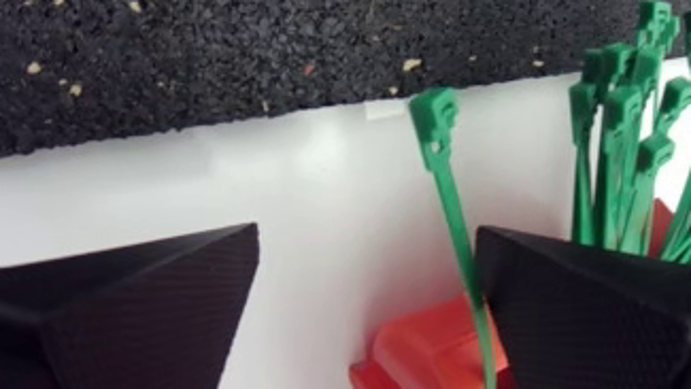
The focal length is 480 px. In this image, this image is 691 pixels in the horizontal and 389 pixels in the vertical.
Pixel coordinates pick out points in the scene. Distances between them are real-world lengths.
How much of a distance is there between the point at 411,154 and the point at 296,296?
0.065m

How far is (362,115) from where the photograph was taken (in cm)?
15.6

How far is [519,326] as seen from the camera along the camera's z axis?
9.3 cm

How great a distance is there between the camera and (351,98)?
142 mm

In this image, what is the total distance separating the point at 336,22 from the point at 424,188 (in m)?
0.071

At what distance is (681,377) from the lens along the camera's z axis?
44 millimetres

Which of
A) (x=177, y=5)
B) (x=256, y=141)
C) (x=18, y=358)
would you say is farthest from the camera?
(x=256, y=141)

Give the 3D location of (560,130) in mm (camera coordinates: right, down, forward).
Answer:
(95, -26, 197)

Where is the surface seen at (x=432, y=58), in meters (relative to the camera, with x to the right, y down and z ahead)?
(0.028, -0.043, 0.148)

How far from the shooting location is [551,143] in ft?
0.647

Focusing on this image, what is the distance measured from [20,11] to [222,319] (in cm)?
9.0

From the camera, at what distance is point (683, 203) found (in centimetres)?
12.5

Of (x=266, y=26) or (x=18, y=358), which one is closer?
(x=18, y=358)

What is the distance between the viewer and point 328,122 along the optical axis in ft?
0.498

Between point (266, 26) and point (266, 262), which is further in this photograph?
point (266, 262)

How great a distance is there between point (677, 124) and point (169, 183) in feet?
0.917

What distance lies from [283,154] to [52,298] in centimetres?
10.3

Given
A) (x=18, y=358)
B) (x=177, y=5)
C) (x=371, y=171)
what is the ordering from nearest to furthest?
(x=18, y=358) < (x=177, y=5) < (x=371, y=171)

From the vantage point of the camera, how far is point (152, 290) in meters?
0.068

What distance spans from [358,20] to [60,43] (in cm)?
8.4

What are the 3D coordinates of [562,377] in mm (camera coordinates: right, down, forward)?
(37, 34, 75)

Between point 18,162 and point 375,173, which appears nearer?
point 18,162

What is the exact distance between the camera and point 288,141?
5.83 inches
